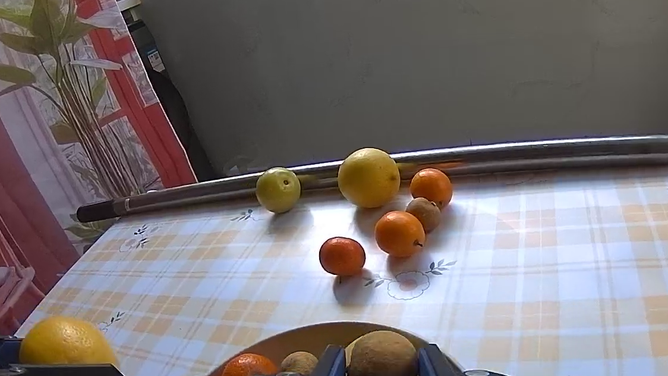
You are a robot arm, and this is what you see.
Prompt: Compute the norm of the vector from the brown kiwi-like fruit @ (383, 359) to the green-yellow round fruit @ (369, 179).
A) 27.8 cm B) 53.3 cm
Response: A

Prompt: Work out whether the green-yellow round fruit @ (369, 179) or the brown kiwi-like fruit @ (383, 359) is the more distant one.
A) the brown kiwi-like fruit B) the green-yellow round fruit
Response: B

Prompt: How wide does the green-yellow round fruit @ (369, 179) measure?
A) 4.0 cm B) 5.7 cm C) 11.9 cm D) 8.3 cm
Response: B

